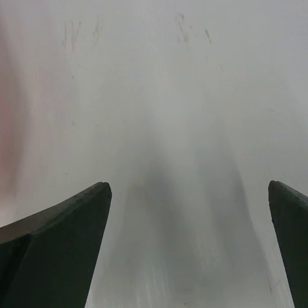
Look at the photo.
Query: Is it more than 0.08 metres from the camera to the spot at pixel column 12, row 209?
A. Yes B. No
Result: A
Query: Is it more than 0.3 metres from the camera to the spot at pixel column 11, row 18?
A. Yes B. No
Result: B
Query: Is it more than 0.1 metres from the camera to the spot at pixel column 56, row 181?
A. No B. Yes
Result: B
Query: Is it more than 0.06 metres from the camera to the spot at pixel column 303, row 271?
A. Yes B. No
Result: A
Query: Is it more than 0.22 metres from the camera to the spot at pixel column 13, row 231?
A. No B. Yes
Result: A
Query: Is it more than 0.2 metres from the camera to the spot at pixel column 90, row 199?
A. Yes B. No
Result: B
